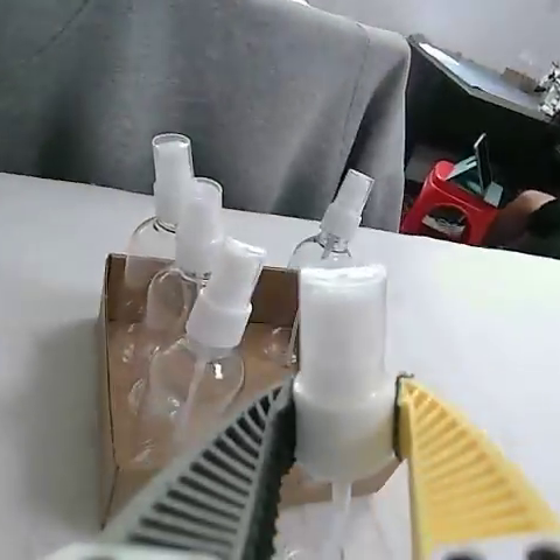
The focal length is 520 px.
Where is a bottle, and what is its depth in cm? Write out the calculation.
Position in the image: (197, 373)
Endpoints: (168, 347), (243, 364)
Apparent span = √((243 − 168)² + (364 − 347)²) = 77 px
Real span ≈ 3.3 cm
Depth = focal length × real span ÷ apparent span = 520 × 3.3 ÷ 77 = 22.3 cm
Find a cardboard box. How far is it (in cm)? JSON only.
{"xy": [275, 296], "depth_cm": 39.3}
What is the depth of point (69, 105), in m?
0.434
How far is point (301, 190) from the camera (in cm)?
59.8
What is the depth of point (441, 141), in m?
1.988
